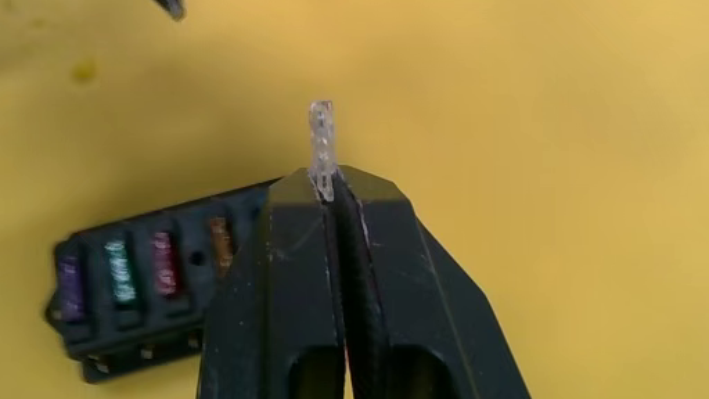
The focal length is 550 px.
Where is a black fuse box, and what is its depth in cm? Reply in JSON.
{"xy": [136, 279], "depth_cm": 16.4}
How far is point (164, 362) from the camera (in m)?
0.167
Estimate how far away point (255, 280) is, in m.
0.067
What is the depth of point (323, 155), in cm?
9.7
